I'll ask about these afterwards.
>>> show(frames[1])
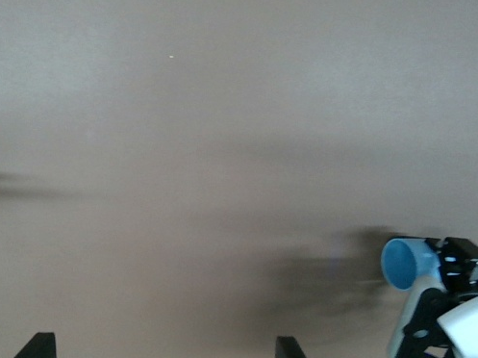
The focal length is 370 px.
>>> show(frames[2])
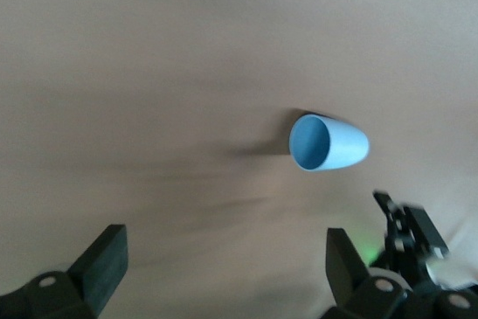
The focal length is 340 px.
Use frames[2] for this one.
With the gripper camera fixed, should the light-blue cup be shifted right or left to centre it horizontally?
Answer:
left
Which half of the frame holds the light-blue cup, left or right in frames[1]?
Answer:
right
